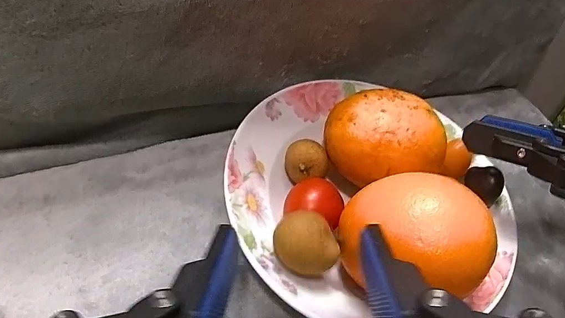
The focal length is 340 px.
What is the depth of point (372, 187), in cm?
15.1
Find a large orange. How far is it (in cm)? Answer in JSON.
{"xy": [423, 226], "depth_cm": 12.7}
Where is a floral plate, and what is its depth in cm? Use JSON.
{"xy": [245, 199], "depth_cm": 16.3}
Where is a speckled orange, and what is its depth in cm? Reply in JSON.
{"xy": [382, 134], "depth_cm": 16.9}
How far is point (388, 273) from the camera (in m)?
0.091
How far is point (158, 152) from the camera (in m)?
0.199
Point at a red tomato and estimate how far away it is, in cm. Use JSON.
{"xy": [314, 199], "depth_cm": 16.7}
